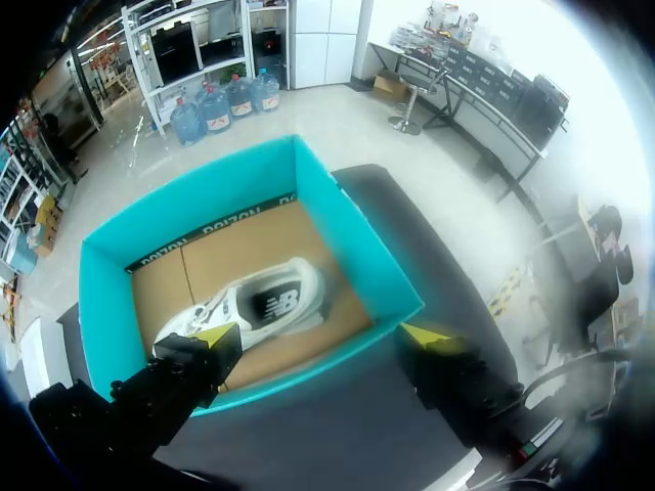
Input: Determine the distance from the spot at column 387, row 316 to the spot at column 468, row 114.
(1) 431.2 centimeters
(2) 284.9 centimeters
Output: 2
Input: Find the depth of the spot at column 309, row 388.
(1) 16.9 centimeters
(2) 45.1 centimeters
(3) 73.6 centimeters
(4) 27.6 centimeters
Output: 4
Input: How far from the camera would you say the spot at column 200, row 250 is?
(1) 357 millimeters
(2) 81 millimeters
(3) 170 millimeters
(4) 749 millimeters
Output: 1
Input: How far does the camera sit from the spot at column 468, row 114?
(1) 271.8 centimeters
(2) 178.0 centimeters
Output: 2
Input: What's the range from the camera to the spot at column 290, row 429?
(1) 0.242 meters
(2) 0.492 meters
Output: 1
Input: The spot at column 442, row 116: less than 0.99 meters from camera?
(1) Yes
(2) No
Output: 2
